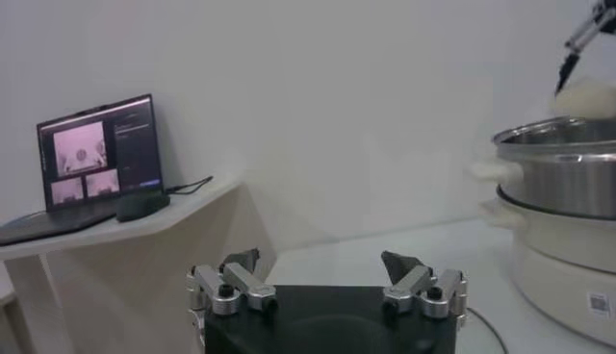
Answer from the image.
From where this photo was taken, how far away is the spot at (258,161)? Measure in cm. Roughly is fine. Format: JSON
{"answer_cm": 80}
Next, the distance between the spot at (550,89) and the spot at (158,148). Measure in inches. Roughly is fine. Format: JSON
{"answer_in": 36}
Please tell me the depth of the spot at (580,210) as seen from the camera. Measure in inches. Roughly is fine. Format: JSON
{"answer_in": 13}
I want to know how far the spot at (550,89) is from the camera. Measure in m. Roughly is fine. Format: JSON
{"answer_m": 0.68}
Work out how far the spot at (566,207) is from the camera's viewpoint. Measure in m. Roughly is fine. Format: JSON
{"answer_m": 0.33}
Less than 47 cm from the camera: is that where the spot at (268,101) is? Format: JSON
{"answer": false}
